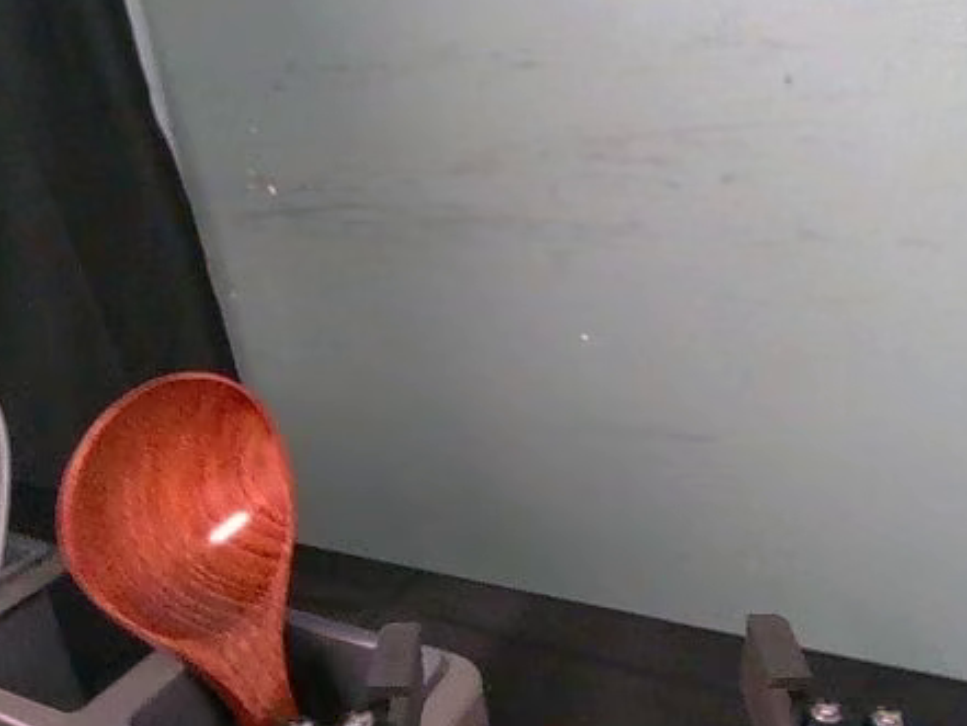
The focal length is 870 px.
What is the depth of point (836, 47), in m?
0.597
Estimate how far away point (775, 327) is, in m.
0.692
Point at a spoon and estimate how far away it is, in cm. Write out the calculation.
Pixel: (178, 514)
Opposite edges: (76, 577), (288, 575)
Size in the image = √((288 - 76)² + (577 - 575)²) = 212 px
Physical size ≈ 5.4 cm
Depth = focal length × physical size / size in the image = 870 × 5.4 / 212 = 22.2 cm
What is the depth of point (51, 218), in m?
0.832
